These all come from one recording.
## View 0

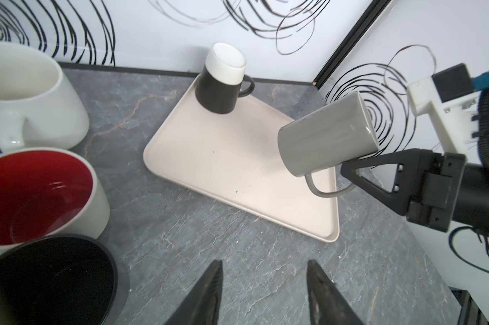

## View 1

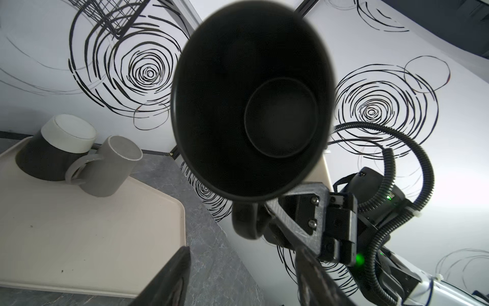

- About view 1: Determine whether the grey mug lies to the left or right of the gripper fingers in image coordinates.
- Left.
